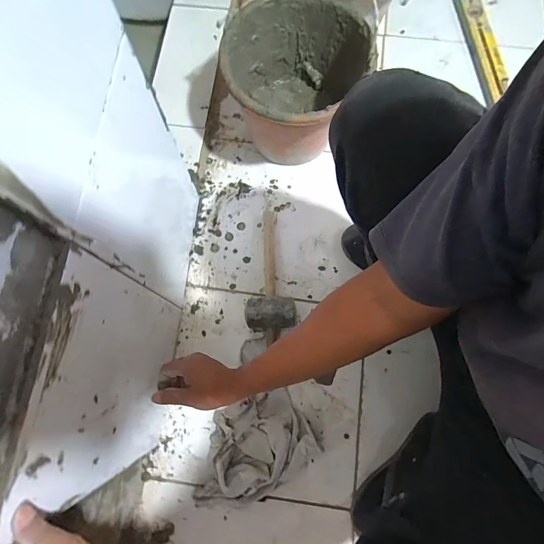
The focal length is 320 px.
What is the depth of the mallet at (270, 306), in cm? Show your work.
Edges: (264, 211), (290, 329)
True size ≈ 23.4 cm
Size in pixels = √((290 − 264)² + (329 − 211)²) = 121 px
Depth = focal length × true size ÷ size in pixels = 320 × 23.4 ÷ 121 = 61.9 cm
